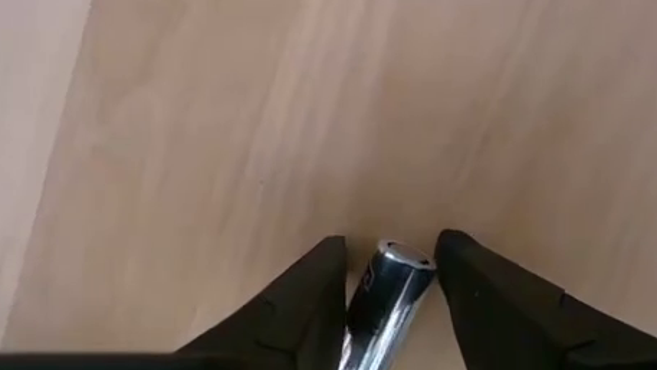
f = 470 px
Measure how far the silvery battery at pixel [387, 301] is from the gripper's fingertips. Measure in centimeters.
2.5 cm
